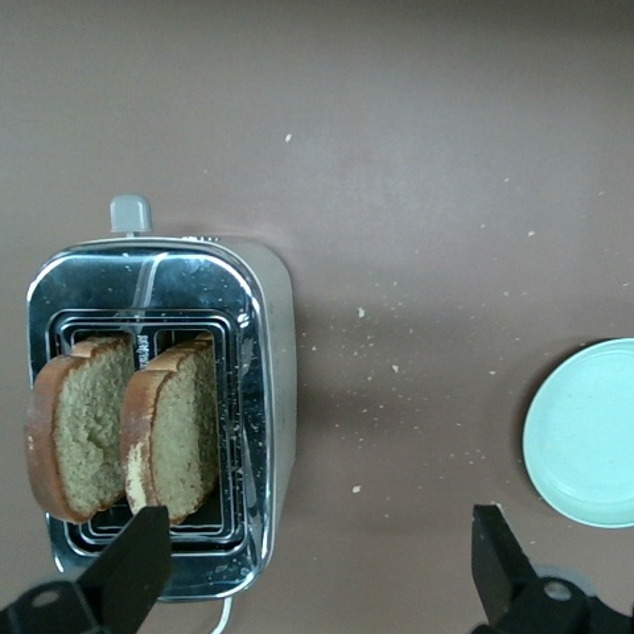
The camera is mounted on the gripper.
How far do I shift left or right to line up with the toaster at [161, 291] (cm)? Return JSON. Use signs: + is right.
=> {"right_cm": -10.8}
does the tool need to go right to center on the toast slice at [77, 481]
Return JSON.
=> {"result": false}
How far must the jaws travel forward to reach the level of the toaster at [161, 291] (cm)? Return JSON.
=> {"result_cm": 15.5}
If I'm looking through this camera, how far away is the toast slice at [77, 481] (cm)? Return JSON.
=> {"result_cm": 29.5}
